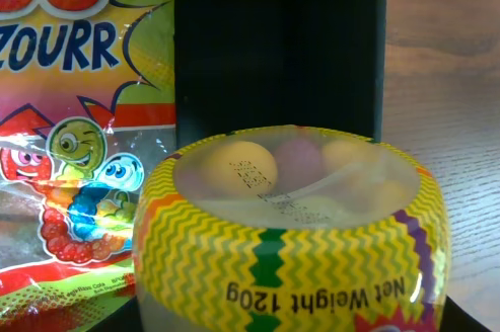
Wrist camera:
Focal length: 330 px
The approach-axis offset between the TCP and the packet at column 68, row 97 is 1.2 inches.
